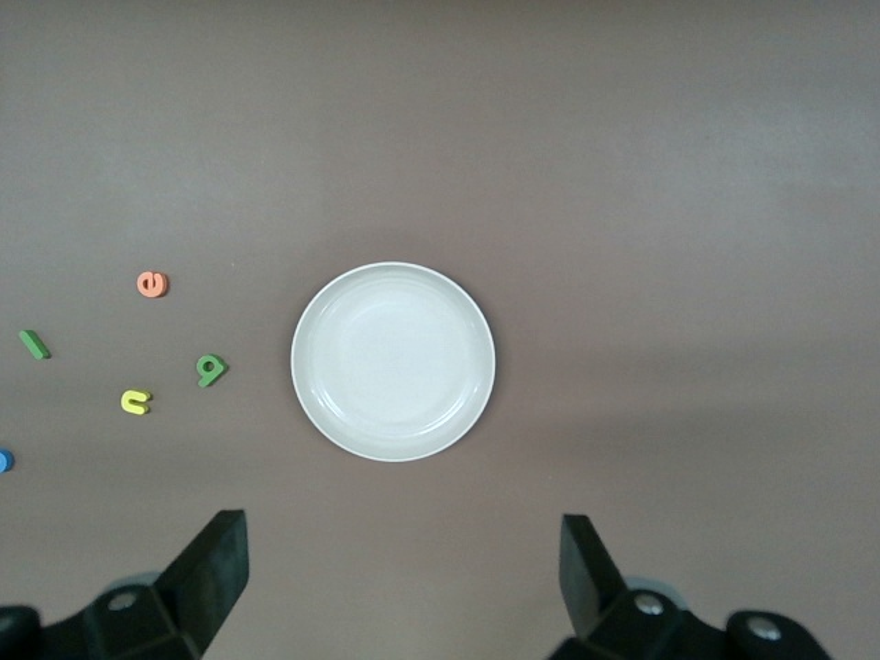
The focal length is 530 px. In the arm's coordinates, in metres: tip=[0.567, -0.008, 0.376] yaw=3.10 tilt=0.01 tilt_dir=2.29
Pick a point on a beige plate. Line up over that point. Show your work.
Beige plate: pixel (392, 360)
Where the gripper would land: (426, 345)
Offset right in the image: about -0.034 m
Offset up in the image: about -0.014 m
Image right, in the arm's axes = (cos(yaw), sin(yaw)) = (cos(3.10), sin(3.10)) = (-0.999, 0.042)
Image up, in the arm's axes = (-sin(yaw), cos(yaw)) = (-0.042, -0.999)
Move = offset right * image right + offset up * image up = -0.034 * (-0.999, 0.042) + (-0.014) * (-0.042, -0.999) = (0.035, 0.013) m
Target = tip + move = (0.567, -0.008) + (0.035, 0.013) = (0.602, 0.005) m
Length of the move = sqrt(0.035^2 + 0.013^2) = 0.037 m
Lined up before moving (within 0.02 m)? 0.037 >= 0.02, so no
